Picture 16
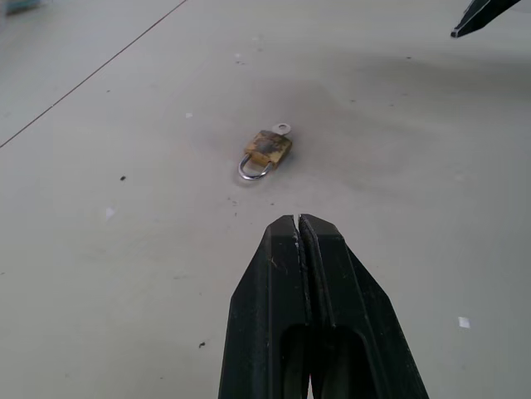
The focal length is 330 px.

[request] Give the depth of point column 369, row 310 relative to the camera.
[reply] Point column 369, row 310 sits about 0.062 m away.
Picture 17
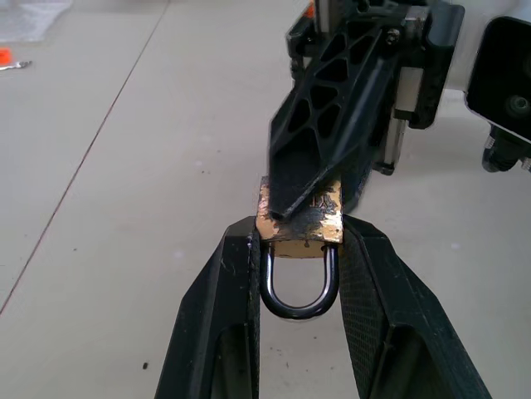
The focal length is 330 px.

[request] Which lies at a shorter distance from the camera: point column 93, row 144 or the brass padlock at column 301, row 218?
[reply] I'd say the brass padlock at column 301, row 218.
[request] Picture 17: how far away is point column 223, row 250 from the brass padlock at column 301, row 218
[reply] approx 0.024 m
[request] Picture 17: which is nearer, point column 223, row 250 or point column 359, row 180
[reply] Point column 223, row 250 is closest.
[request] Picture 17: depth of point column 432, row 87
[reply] That's 0.114 m.
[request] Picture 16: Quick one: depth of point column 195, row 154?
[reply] Looks like 0.217 m.
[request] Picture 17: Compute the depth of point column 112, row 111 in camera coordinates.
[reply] Depth: 0.326 m.
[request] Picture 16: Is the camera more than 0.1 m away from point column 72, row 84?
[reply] yes
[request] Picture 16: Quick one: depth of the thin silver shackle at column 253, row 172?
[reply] 0.210 m or so.
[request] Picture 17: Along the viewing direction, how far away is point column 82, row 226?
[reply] Approximately 0.231 m.
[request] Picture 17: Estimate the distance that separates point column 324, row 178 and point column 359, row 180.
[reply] About 0.019 m apart.
